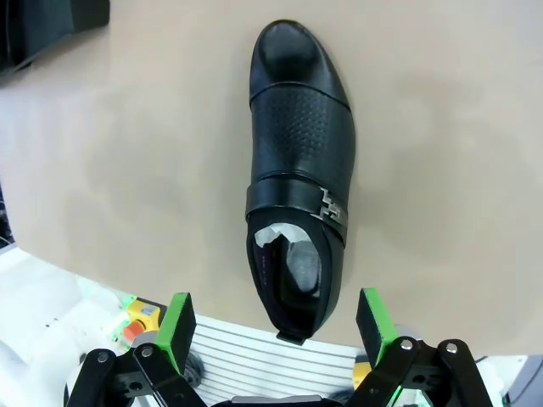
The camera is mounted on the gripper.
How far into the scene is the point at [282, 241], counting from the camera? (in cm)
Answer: About 23.7 centimetres.
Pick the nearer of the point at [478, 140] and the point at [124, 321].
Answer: The point at [478, 140].
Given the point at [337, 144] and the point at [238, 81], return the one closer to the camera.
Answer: The point at [337, 144].
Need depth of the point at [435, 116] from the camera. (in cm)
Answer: About 23.8 centimetres.
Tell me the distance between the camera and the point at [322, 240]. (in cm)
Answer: About 22.1 centimetres.
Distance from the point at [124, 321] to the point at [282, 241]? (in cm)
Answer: About 59.4 centimetres.
